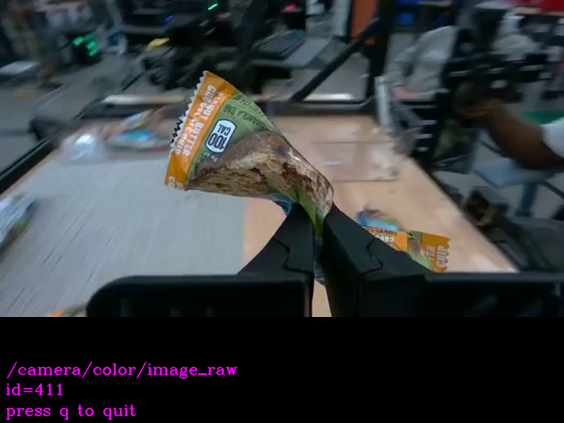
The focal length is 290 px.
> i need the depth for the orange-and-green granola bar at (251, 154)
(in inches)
About 3.6 inches from the camera.
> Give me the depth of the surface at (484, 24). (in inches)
The depth is 22.6 inches.
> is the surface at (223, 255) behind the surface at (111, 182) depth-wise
No.
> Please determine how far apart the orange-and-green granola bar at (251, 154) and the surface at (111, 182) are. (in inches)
About 18.8 inches, straight-line.
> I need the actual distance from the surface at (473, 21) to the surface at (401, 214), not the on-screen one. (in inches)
Just about 18.6 inches.
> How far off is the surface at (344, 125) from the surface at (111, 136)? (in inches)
About 20.2 inches apart.
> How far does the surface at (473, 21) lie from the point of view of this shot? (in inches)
Around 23.7 inches.
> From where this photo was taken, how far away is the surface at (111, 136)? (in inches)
About 21.9 inches from the camera.
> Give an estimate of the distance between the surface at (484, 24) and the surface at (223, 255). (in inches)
It's about 26.1 inches.
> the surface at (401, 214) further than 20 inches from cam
No.
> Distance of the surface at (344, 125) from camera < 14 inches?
No.
